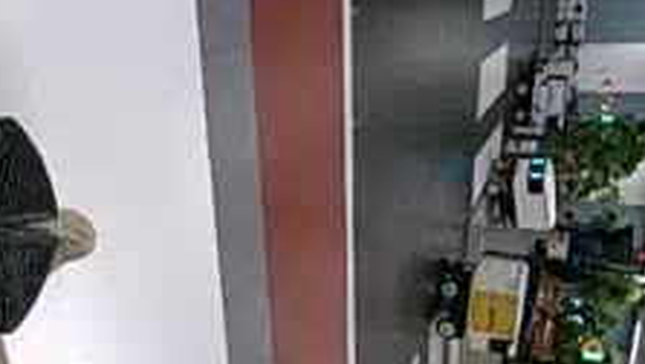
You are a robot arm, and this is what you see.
From the viewpoint of this photo, point (443, 111) is 16.4 ft away.
From the viewpoint of this photo, point (377, 333) is 12.8 ft away.
The straight-line distance between point (446, 114) and point (443, 111) is 0.3 ft.
The straight-line distance between point (287, 330) and point (316, 275) is 1.1 ft.
A straight line from point (377, 333) to point (475, 134) would be 10.5 ft long.
